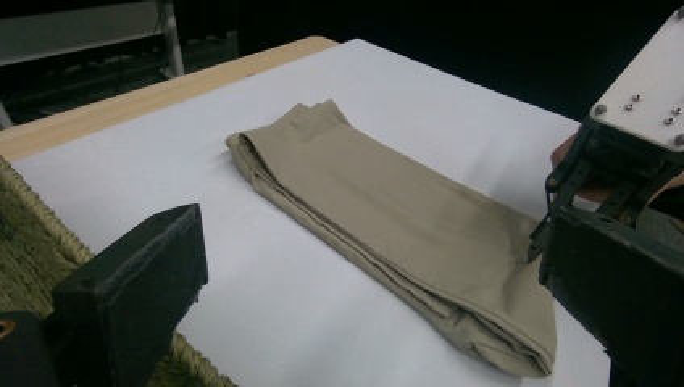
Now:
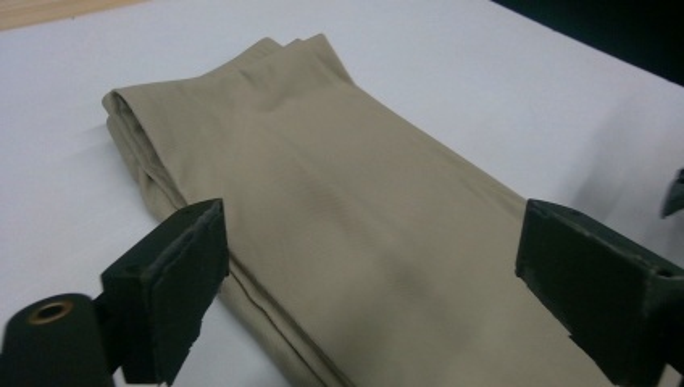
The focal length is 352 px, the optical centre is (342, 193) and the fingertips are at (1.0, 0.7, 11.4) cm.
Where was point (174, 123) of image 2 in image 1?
[264, 149]
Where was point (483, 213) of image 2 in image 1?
[425, 185]
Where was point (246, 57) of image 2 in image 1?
[290, 114]
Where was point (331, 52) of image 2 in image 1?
[337, 109]
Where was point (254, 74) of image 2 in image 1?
[297, 123]
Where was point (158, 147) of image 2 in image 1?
[265, 158]
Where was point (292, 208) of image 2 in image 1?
[329, 185]
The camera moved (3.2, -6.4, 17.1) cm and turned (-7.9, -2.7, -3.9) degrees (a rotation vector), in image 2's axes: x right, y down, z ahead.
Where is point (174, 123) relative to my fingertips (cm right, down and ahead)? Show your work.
Same point in image 1: (264, 149)
Lens distortion: small
Corrected for the turn = (264, 149) rotated by (7.9, 2.7, 3.9) degrees = (284, 94)
Disparity in x = 284 - 174 = 110 px
Pixels from centre = 284 - 342 = -58 px
Depth = (focal length · move right - pixels from centre · move ahead) / disparity = (352 · 3.2 - (-58) · 17.1) / 110 = (1126.4 - (-991.8)) / 110 = 2118.2 / 110 = 19.3 cm
Right of the camera = (x - centre x) · depth / focal length = (174 - 342) · 19.3 / 352 = -9.2 cm
Down from the camera = (y - centre y) · depth / focal length = (123 - 193) · 19.3 / 352 = -3.8 cm
From the fingertips = (right, down, depth) - fingertips = (-9.2, -3.8, 19.3) - (1.0, 0.7, 11.4) = (-10.2, -4.5, 7.9) cm
Would closing now pinch that exact spot? no
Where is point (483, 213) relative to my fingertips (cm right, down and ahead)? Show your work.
Same point in image 1: (425, 185)
Lens distortion: small
Corrected for the turn = (425, 185) rotated by (7.9, 2.7, 3.9) degrees = (446, 142)
Disparity in y = 142 - 213 = -71 px
Pixels from centre = 142 - 193 = -51 px
Depth = (focal length · move down - pixels from centre · move ahead) / disparity = (352 · (-6.4) - (-51) · 17.1) / (-71) = (-2252.8 - (-872.1)) / (-71) = -1380.7 / (-71) = 19.4 cm
Right of the camera = (x - centre x) · depth / focal length = (483 - 342) · 19.4 / 352 = 7.8 cm
Down from the camera = (y - centre y) · depth / focal length = (213 - 193) · 19.4 / 352 = 1.1 cm
From the fingertips = (right, down, depth) - fingertips = (7.8, 1.1, 19.4) - (1.0, 0.7, 11.4) = (6.8, 0.4, 8.0) cm
Would closing now pinch that exact spot? no
